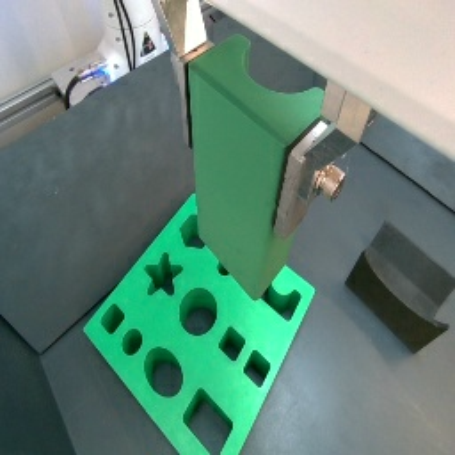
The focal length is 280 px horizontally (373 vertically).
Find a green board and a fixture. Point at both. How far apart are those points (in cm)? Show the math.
Green board: at (134, 303), depth ≈ 38.0 cm
Fixture: at (402, 285), depth ≈ 43.5 cm
Gap across the image ≈ 40.5 cm
Depth gap = 43.5 - 38.0 = 5.5 cm
Distance = √(gap across the image² + depth gap²) = √(40.5² + 5.5²) = 40.9 cm
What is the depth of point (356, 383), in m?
0.379
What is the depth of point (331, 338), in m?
0.407
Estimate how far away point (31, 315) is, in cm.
37.8
